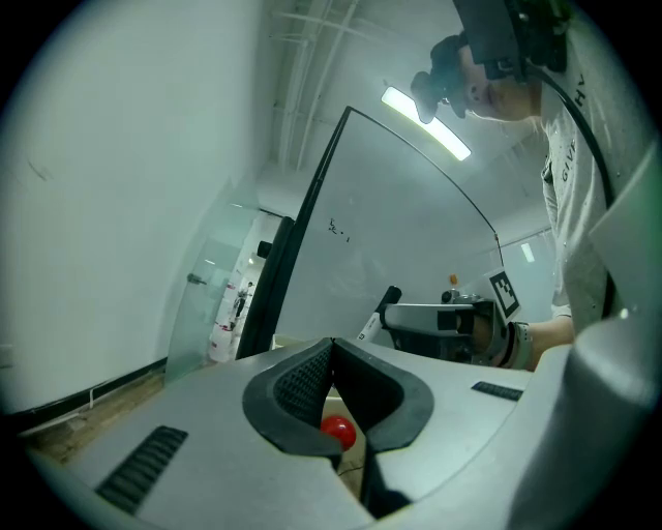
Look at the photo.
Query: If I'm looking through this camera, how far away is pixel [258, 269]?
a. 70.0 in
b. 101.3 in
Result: b
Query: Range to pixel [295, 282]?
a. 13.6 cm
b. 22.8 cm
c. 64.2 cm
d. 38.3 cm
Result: b
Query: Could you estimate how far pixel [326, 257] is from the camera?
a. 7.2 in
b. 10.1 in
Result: b
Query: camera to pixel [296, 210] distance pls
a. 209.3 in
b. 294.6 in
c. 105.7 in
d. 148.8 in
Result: c
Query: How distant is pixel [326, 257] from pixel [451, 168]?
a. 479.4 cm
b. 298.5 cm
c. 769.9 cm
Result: b
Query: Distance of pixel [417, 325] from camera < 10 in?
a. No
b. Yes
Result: b
